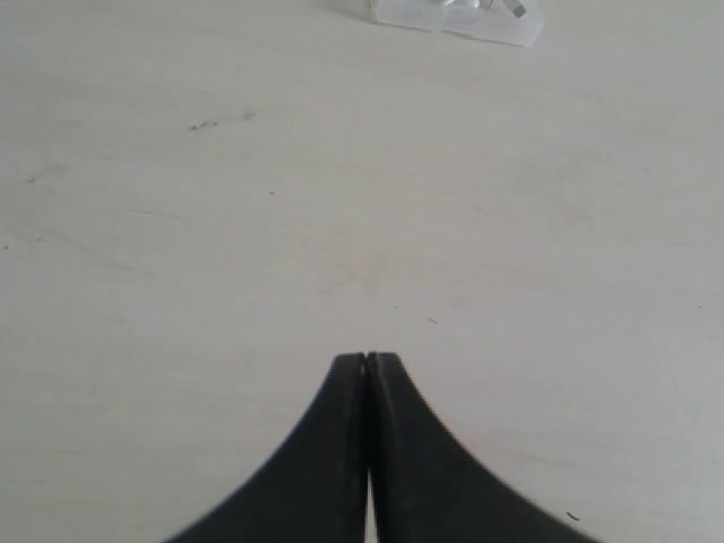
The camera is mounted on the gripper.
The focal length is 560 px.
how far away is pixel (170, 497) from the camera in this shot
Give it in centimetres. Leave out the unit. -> 19.4
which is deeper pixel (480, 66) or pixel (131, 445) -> pixel (480, 66)
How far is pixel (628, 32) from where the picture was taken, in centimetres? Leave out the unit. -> 41.0
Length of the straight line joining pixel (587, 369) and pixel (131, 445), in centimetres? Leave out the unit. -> 19.3
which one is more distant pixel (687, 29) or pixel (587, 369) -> pixel (687, 29)
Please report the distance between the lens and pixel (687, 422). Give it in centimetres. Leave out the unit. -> 25.2
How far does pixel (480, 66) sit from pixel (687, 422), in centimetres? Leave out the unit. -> 22.9
